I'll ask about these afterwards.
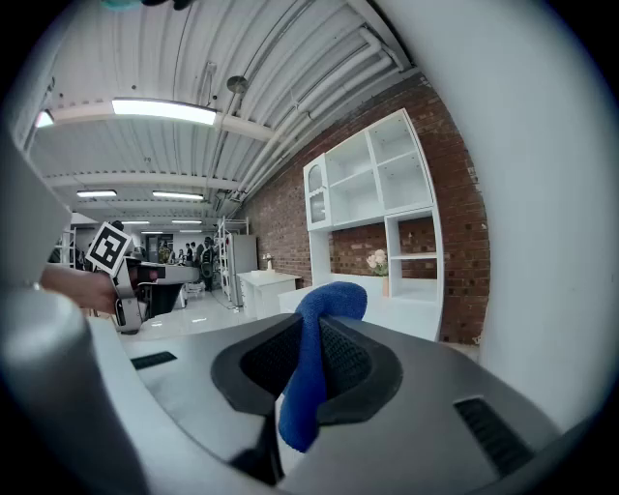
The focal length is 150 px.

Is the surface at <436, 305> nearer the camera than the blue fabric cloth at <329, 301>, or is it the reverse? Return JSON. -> {"estimate": "blue fabric cloth at <329, 301>"}
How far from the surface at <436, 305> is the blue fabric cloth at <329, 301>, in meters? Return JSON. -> {"estimate_m": 0.83}
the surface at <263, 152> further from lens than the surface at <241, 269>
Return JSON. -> {"estimate": false}
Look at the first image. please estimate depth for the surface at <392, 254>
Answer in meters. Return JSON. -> {"estimate_m": 0.81}
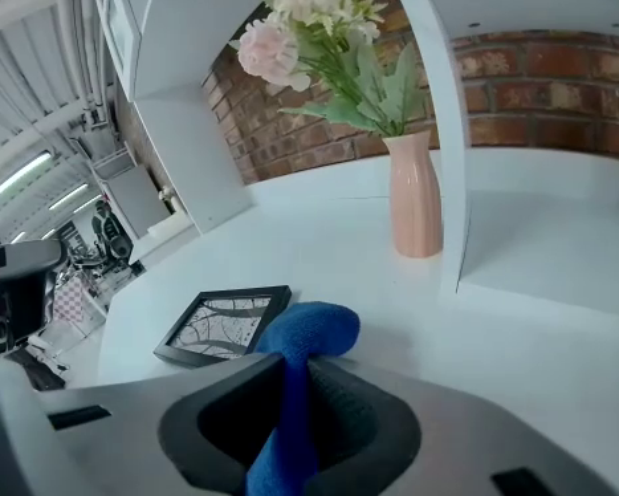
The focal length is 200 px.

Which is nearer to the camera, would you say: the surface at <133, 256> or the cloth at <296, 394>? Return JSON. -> {"estimate": "cloth at <296, 394>"}
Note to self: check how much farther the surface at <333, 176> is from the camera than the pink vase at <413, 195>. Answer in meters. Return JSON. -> {"estimate_m": 0.27}
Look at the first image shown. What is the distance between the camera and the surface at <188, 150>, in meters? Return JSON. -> {"estimate_m": 1.86}
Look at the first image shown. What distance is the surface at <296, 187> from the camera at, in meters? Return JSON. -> {"estimate_m": 2.02}
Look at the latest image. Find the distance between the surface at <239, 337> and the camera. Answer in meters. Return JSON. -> {"estimate_m": 0.18}
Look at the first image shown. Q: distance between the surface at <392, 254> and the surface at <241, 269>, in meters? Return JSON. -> {"estimate_m": 2.79}
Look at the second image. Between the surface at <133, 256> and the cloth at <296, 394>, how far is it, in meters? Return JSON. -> {"estimate_m": 1.43}
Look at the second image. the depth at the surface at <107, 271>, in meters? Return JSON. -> {"estimate_m": 2.87}
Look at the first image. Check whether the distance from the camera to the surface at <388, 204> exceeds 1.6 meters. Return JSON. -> {"estimate": false}
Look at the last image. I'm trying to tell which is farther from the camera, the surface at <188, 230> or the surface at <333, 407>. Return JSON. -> {"estimate": "surface at <188, 230>"}
